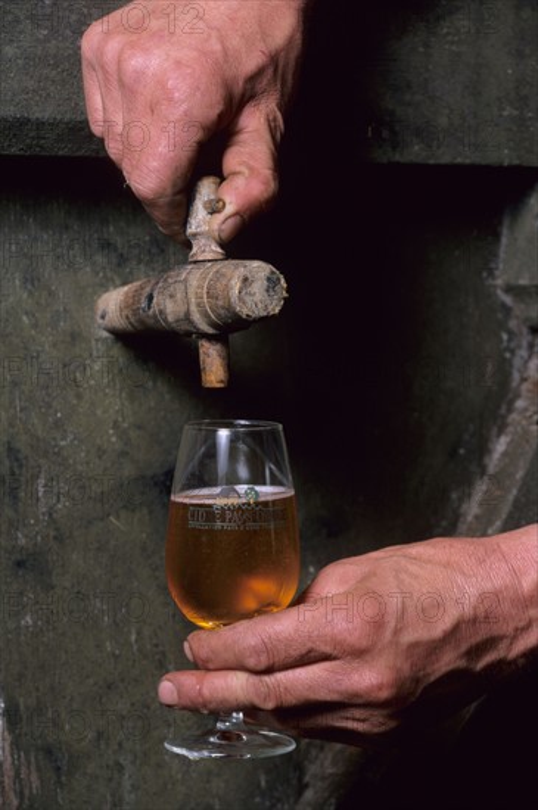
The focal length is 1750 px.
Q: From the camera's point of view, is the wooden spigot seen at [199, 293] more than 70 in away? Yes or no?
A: no
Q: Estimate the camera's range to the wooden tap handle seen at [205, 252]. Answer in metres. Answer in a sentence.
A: Seen from the camera, the wooden tap handle seen at [205, 252] lies at a depth of 0.824 m.
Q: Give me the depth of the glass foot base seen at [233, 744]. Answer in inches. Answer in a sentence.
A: From the viewpoint of this photo, the glass foot base seen at [233, 744] is 32.9 in away.
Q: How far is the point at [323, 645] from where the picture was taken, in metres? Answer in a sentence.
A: The camera is separated from the point at [323, 645] by 0.799 m.
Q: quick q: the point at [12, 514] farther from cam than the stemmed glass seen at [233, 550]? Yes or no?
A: yes
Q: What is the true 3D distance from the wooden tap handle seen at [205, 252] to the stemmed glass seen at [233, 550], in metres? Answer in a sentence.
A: A straight line from the wooden tap handle seen at [205, 252] to the stemmed glass seen at [233, 550] would be 0.141 m long.
